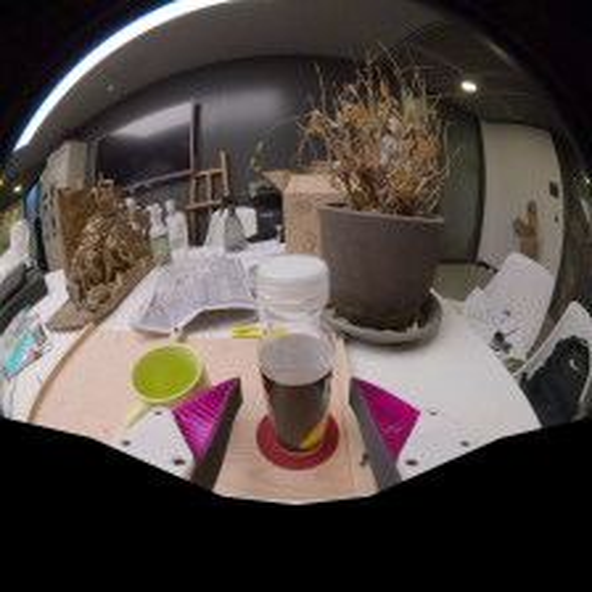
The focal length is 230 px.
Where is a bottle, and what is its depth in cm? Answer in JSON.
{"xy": [297, 355], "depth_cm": 12.5}
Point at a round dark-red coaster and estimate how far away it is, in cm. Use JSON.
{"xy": [265, 440], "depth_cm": 21.2}
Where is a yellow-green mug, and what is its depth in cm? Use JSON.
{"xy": [170, 373], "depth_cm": 21.7}
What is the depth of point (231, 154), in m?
1.96
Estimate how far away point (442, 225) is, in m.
0.30
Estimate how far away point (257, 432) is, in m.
0.22
